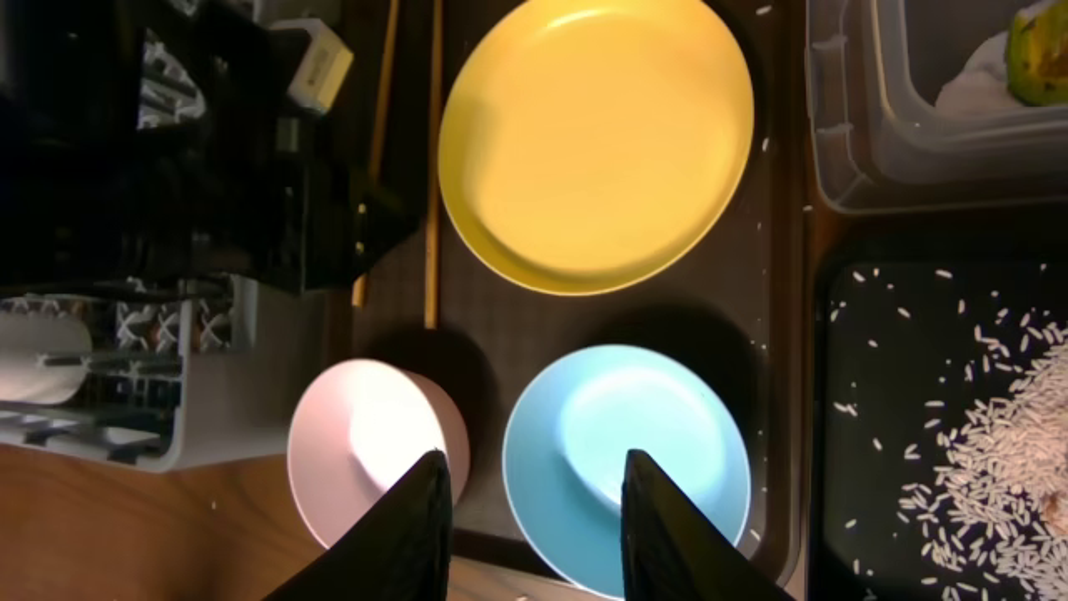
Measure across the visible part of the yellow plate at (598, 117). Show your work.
Actual span: about 18.3 cm
Opposite edges: (439, 147), (748, 147)
Span in pixels = 748 - 439 = 309 px
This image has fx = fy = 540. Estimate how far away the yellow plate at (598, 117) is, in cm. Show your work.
Depth = focal length * actual span / span in pixels = 540 * 18.3 / 309 = 32.0 cm
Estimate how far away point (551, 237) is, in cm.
32.8
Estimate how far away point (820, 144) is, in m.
0.27
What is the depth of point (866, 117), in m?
0.27
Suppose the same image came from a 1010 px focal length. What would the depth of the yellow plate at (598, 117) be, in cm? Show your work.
Depth = focal length * actual span / span in pixels = 1010 * 18.3 / 309 = 59.8 cm
